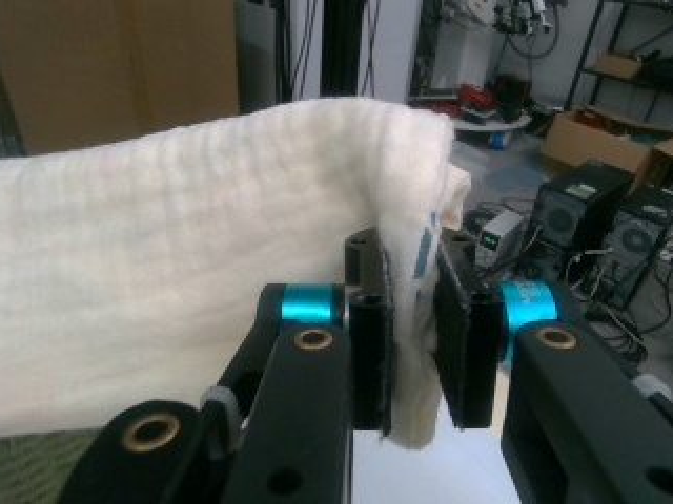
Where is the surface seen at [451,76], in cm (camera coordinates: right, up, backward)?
(71.8, 109.6, -281.3)

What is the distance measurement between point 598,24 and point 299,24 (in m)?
2.33

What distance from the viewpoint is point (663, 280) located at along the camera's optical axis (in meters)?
1.64

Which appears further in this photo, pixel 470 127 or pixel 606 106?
pixel 606 106

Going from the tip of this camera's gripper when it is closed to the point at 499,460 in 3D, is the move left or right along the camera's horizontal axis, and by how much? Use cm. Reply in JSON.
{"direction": "right", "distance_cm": 10.4}

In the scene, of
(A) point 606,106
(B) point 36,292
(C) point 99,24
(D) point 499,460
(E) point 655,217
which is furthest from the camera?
(A) point 606,106

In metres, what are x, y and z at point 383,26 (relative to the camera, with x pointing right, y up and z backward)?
(0.213, 1.005, -2.016)

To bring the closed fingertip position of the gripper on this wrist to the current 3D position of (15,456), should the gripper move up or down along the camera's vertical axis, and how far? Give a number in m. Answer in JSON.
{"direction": "down", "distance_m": 0.107}

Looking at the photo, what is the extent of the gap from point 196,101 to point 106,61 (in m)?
0.32

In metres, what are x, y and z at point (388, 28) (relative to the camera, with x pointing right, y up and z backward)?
(0.234, 1.006, -2.037)

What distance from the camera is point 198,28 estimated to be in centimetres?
158.9

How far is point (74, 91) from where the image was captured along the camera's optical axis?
1.54 metres

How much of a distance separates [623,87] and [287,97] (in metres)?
2.46

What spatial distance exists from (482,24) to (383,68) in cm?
76.1

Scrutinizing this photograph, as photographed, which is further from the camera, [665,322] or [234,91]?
[234,91]

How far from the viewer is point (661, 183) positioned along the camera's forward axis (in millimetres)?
2229

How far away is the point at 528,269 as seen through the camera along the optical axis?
1.56 meters

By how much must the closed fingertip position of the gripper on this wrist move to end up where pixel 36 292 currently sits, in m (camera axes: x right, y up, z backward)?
(-0.122, -0.008, -0.057)

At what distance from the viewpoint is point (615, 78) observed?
2.47 metres

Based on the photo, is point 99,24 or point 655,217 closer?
point 655,217

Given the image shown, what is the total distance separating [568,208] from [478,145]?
56.16 inches

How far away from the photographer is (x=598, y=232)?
149.7cm

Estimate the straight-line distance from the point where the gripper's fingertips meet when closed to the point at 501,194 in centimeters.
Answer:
226.4

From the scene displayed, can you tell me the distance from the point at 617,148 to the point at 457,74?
107.7cm

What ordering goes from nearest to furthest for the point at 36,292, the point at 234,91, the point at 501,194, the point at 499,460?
1. the point at 36,292
2. the point at 499,460
3. the point at 234,91
4. the point at 501,194

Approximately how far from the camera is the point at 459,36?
265.7cm

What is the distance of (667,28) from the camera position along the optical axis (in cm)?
243.7
